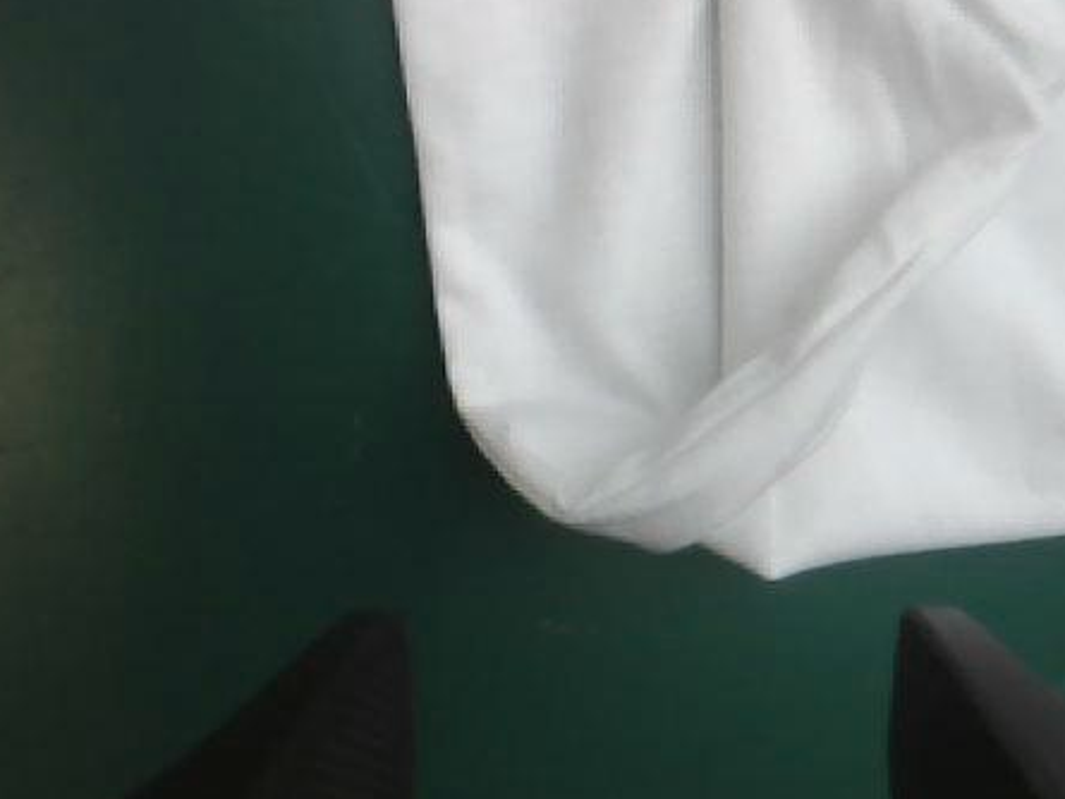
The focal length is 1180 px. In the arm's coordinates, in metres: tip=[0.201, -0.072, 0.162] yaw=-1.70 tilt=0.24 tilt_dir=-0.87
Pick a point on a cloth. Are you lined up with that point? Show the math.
Cloth: at (886, 209)
Where the gripper would land: (580, 486)
Offset right in the image ≈ 0.056 m
Offset up in the image ≈ 0.045 m
Image right, in the arm's axes = (cos(yaw), sin(yaw)) = (cos(-1.70), sin(-1.70)) = (-0.129, -0.992)
Image up, in the arm's axes = (-sin(yaw), cos(yaw)) = (0.992, -0.129)
Move = offset right · image right + offset up · image up = 0.056 · (-0.129, -0.992) + 0.045 · (0.992, -0.129) = (0.037, -0.061) m
Target = tip + move = (0.201, -0.072) + (0.037, -0.061) = (0.238, -0.133) m
Distance to move = √(0.037² + (-0.061)²) = 0.071 m
Lined up (within 0.02 m)? 0.071 ≥ 0.02, so no
